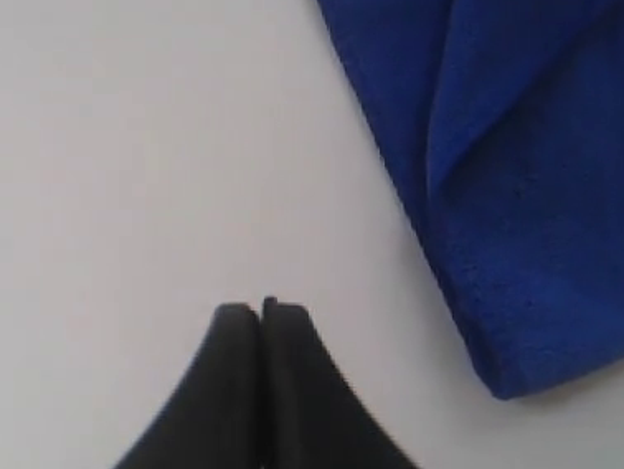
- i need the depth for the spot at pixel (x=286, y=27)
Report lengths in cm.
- Maybe 26.6 cm.
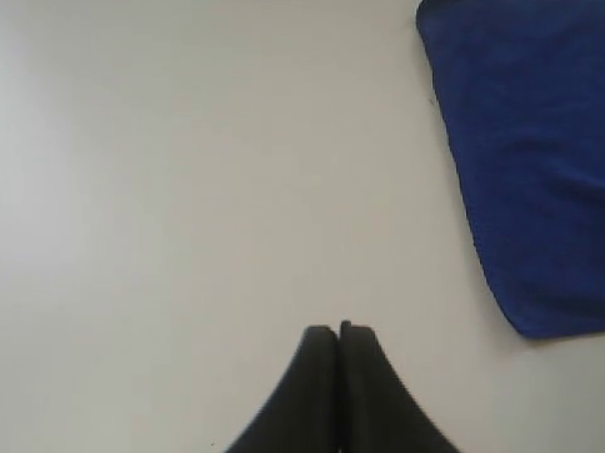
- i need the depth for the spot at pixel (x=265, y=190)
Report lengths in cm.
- Maybe 42.3 cm.
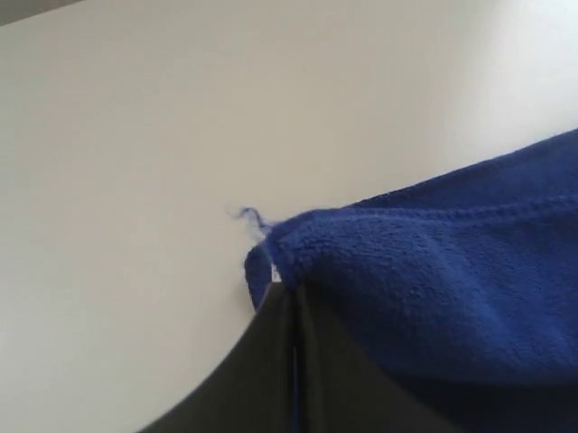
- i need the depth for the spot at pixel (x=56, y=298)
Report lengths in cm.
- Maybe 22.8 cm.
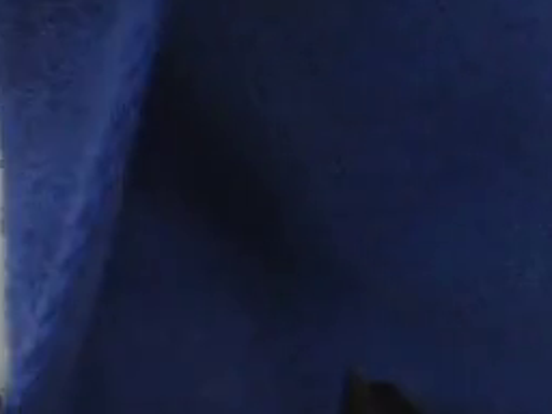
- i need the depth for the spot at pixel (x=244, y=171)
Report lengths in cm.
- Maybe 13.1 cm.
